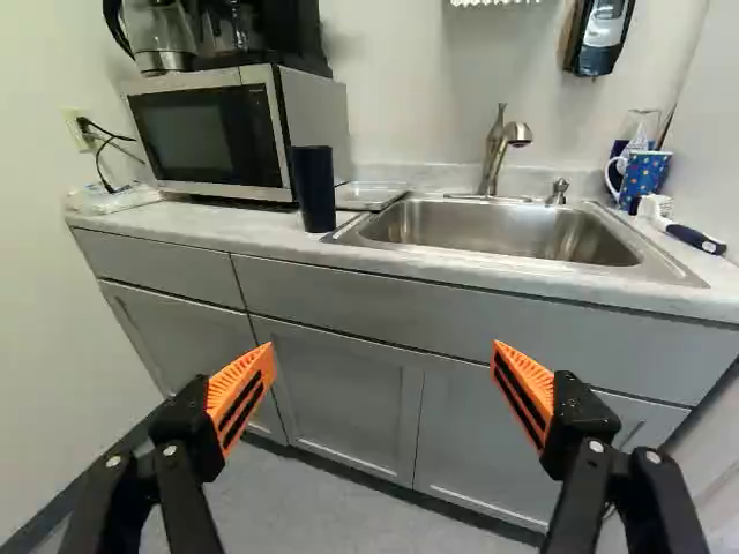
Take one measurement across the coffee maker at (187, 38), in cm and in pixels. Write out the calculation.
Actual span ~ 55.7 cm
Opposite edges: (114, 38), (321, 38)
Span in pixels = 321 - 114 = 207 px
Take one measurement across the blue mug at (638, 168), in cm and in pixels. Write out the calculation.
Actual span ~ 10.9 cm
Opposite edges: (633, 151), (647, 192)
Span in pixels = sqrt((647 - 633)**2 + (192 - 151)**2) = 43 px
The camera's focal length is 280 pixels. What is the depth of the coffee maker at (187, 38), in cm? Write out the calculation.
Distance = focal length * actual span / span in pixels = 280 * 55.7 / 207 = 75.3 cm
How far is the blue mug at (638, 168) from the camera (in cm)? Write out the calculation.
Distance = focal length * actual span / span in pixels = 280 * 10.9 / 43 = 71.0 cm
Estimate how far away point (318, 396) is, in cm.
77.7
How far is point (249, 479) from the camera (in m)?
0.935
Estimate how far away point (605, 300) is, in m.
0.406
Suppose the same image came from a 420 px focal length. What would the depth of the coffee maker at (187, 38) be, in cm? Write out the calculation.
Distance = focal length * actual span / span in pixels = 420 * 55.7 / 207 = 113.0 cm
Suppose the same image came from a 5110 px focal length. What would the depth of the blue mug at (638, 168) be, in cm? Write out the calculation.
Distance = focal length * actual span / span in pixels = 5110 * 10.9 / 43 = 1295.3 cm
